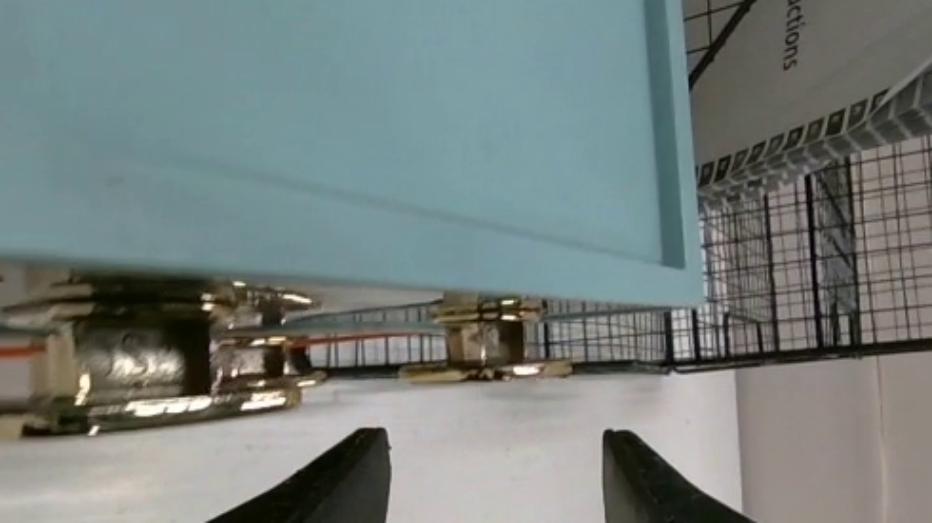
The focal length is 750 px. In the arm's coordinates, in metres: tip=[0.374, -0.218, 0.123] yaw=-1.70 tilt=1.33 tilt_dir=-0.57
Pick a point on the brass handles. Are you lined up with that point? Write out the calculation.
Brass handles: at (143, 352)
Going straight down, the gripper lands at: (139, 460)
Gap right in the picture ~ -0.079 m
Gap up in the picture ~ 0.004 m
Picture right, in the arm's axes = (cos(yaw), sin(yaw)) = (cos(-1.70), sin(-1.70)) = (-0.129, -0.992)
Picture up, in the arm's axes = (-sin(yaw), cos(yaw)) = (0.992, -0.129)
Move = gap right * picture right + gap up * picture up = -0.079 * (-0.129, -0.992) + 0.004 * (0.992, -0.129) = (0.014, 0.078) m
New position = tip + move = (0.374, -0.218) + (0.014, 0.078) = (0.388, -0.140) m
Length of the move = sqrt(0.014**2 + 0.078**2) = 0.079 m
Lined up (within 0.02 m)? 0.079 >= 0.02, so no
